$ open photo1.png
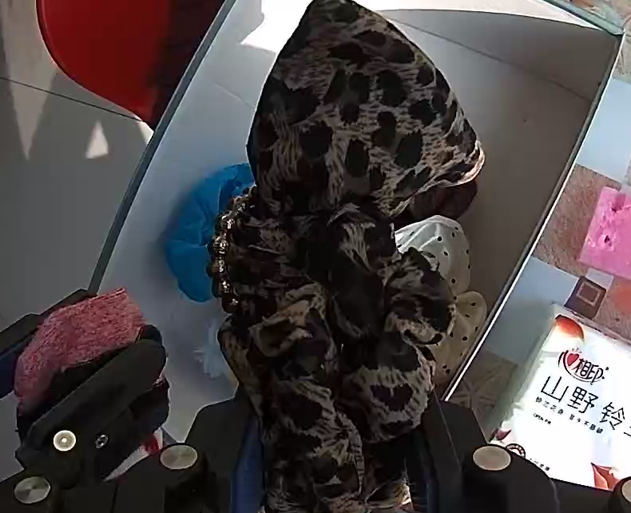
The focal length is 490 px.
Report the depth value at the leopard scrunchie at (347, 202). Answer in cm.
9.8cm
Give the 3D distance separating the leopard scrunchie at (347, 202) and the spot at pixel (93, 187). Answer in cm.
126.3cm
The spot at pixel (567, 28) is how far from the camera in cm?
19.8cm
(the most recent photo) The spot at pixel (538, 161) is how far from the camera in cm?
27.6cm
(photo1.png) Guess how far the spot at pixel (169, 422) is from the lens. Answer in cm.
26.8cm
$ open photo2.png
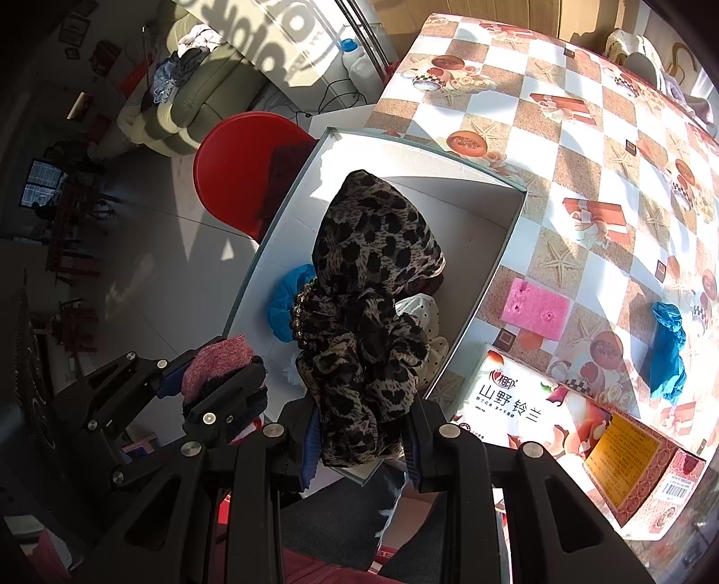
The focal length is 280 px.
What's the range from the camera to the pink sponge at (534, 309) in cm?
24.0cm
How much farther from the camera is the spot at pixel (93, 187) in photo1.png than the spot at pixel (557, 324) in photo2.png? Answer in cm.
96.9cm
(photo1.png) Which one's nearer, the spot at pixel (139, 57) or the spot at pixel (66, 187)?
the spot at pixel (139, 57)
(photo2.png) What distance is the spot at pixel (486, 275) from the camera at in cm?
27.7cm
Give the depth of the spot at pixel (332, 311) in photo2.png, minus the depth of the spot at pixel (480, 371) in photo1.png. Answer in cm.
-18.8cm
